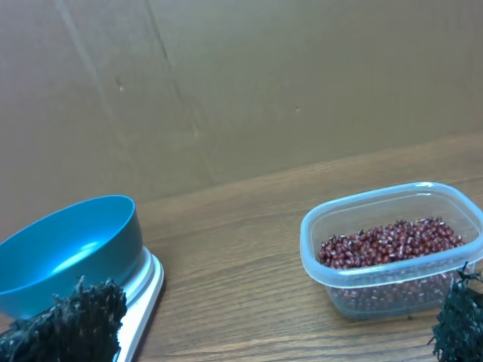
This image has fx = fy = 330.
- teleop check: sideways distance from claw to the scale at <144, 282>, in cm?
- 16.2 cm left.
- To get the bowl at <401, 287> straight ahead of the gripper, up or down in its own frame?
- Down.
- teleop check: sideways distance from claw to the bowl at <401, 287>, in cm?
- 9.2 cm right.
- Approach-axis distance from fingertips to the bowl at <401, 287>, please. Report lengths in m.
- 0.131 m.
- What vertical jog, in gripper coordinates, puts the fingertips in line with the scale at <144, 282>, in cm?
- 18.7 cm down.
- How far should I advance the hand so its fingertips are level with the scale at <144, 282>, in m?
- 0.213 m.
